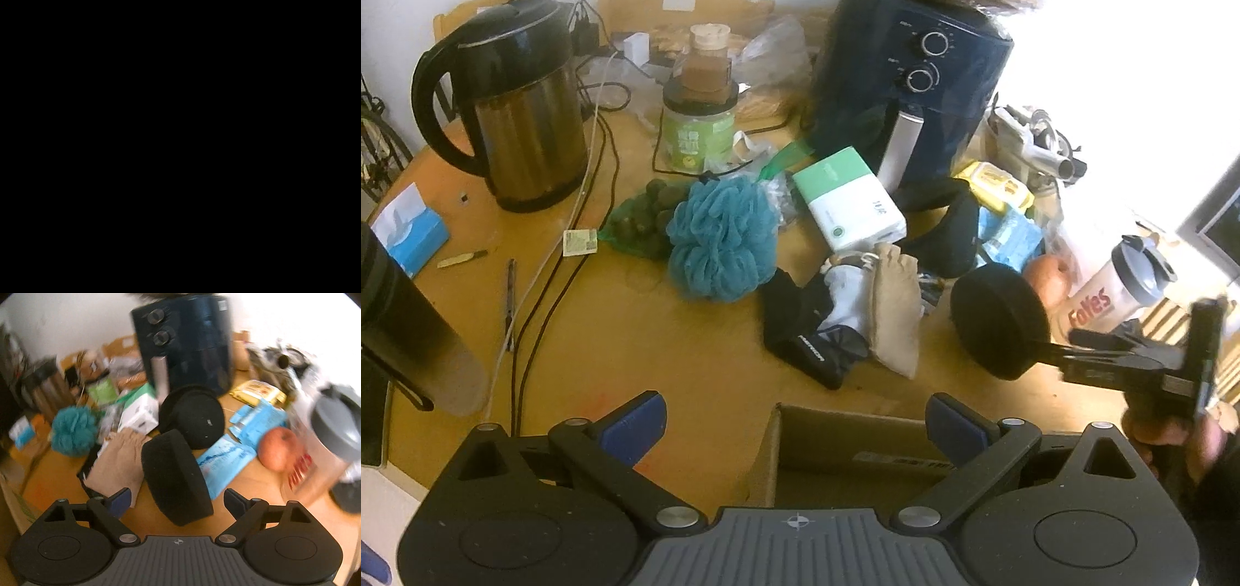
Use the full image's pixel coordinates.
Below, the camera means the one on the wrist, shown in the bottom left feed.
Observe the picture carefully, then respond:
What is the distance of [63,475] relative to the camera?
0.357m

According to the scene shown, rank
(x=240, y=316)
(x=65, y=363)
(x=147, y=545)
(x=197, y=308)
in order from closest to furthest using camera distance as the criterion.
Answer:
(x=147, y=545)
(x=197, y=308)
(x=240, y=316)
(x=65, y=363)

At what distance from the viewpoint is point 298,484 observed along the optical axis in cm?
18.9

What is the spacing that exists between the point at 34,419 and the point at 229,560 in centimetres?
103.5

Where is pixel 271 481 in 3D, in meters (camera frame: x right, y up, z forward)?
(0.164, -0.057, 0.264)

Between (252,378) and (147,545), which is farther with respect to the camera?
(252,378)

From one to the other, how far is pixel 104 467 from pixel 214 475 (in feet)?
0.614

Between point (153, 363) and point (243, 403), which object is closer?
point (153, 363)

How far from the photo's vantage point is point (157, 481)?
15.9 centimetres

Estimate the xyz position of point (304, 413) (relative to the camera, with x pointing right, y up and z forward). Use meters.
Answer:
(0.245, 0.071, 0.258)

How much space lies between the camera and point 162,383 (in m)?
0.365

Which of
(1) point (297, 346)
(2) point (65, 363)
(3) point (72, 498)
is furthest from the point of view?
(2) point (65, 363)

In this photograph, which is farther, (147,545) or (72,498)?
(72,498)

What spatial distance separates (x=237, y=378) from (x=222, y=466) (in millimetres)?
366

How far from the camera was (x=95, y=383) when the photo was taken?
1.461 ft

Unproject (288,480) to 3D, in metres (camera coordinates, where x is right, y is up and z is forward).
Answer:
(0.169, -0.047, 0.218)

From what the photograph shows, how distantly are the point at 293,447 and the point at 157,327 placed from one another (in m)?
0.364

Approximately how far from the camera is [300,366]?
287 mm

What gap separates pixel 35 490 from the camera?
34.0 centimetres

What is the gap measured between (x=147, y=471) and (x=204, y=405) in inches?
7.91

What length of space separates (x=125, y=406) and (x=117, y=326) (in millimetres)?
701

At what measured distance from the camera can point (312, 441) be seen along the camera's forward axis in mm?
144

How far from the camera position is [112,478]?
265mm
